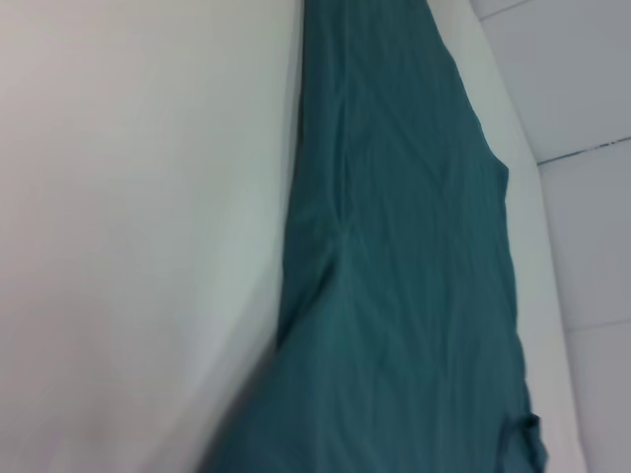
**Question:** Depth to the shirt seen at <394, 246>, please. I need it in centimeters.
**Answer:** It's roughly 43.2 centimeters from the lens.

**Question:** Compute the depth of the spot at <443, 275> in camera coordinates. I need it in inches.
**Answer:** Somewhere near 20.3 inches.

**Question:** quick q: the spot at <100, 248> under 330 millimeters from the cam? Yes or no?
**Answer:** Yes

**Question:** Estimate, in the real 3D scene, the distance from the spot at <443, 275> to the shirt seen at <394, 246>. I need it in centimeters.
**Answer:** Just about 10.1 centimeters.

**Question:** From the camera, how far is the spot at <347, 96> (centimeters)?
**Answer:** Roughly 38.8 centimeters.

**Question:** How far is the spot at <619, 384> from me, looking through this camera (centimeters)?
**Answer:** It's roughly 94.5 centimeters from the lens.

